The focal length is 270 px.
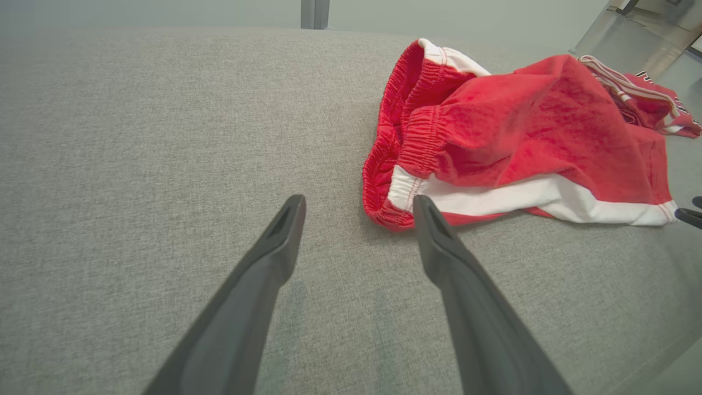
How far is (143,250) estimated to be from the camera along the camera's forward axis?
149 millimetres

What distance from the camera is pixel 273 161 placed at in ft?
0.653

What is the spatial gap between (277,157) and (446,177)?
0.122m

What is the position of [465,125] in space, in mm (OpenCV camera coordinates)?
(65, -35, 149)

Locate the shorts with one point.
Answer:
(521, 137)

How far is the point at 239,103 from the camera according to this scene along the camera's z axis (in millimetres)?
231

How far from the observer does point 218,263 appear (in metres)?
0.152

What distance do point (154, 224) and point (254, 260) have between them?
4.76 inches

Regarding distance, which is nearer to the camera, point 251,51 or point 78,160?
point 78,160

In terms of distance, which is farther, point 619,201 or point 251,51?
point 251,51

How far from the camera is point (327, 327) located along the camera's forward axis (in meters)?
0.146

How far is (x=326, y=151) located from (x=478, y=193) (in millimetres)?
116

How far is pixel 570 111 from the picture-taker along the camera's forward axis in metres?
0.192

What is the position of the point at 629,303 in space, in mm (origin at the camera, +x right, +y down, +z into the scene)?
(218, 90, 196)

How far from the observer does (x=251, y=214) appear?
172mm

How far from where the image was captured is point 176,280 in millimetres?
144

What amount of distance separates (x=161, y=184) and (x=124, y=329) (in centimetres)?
8.7

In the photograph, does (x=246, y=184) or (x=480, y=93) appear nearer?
(x=480, y=93)
